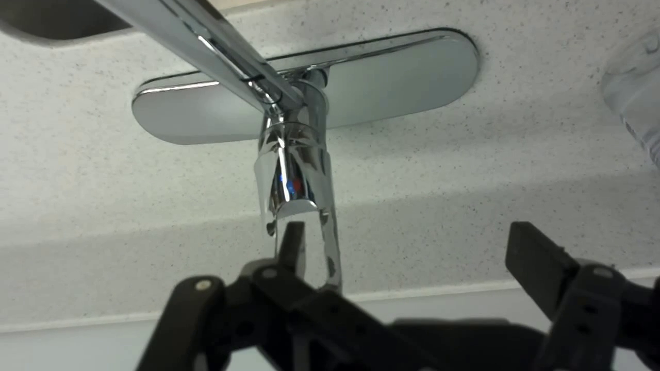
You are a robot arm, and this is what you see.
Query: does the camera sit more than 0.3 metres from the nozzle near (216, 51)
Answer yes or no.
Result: No
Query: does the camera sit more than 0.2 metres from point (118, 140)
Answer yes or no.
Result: Yes
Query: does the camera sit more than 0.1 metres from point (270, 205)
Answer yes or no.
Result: Yes
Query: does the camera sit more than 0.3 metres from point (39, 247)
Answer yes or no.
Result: Yes
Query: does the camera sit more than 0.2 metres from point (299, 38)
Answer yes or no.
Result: Yes
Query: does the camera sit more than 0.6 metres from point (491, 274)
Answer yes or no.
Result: No
